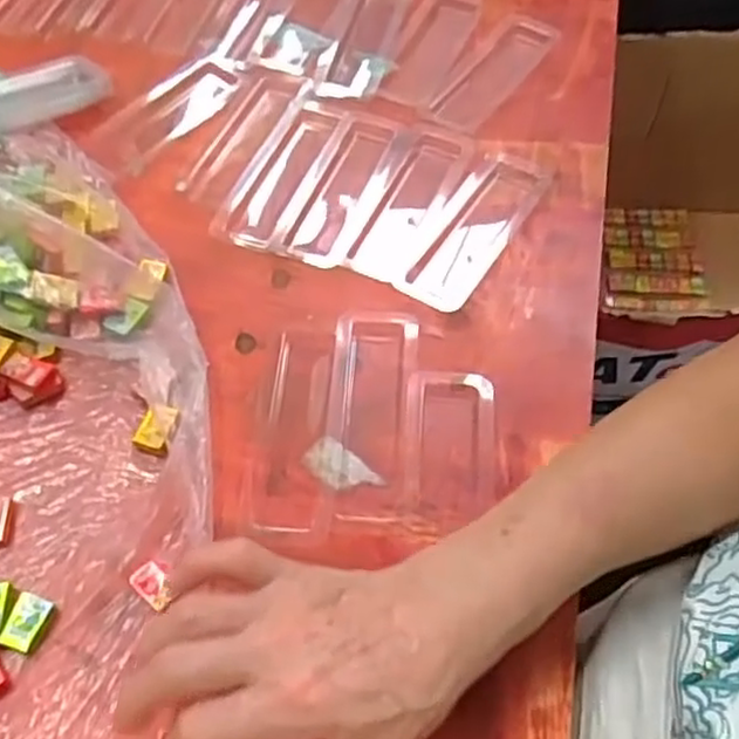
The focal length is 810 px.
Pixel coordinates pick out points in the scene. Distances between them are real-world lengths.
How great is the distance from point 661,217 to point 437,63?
0.592m

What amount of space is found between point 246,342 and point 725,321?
47.6 centimetres

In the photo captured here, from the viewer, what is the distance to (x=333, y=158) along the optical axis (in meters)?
0.551

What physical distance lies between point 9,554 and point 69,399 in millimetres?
94

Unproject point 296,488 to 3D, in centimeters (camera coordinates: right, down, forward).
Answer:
(-3.8, 6.3, 42.0)

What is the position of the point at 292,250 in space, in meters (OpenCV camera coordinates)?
(-0.048, -0.074, 0.514)

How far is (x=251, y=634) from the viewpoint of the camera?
308mm

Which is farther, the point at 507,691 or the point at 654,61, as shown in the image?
the point at 654,61

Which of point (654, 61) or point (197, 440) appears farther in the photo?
point (654, 61)

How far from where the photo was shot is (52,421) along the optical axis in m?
0.442

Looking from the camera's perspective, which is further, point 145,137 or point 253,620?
point 145,137

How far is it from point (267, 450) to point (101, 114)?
11.47 inches

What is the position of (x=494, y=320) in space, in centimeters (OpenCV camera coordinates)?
(7.5, -2.9, 49.0)

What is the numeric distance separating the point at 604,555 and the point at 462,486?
3.87 inches

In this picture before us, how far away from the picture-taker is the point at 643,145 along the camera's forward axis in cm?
101.8

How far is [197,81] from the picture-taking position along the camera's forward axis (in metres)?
0.596

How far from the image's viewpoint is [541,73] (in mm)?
609

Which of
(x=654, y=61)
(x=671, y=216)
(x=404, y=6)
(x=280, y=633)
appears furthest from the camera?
(x=671, y=216)

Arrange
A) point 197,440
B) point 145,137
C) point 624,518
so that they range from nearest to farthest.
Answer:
1. point 624,518
2. point 197,440
3. point 145,137

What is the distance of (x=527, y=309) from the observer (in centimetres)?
49.5

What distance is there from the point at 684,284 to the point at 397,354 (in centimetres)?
69.0

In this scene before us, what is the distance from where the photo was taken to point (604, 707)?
1.190ft

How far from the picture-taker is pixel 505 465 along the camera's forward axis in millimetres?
431
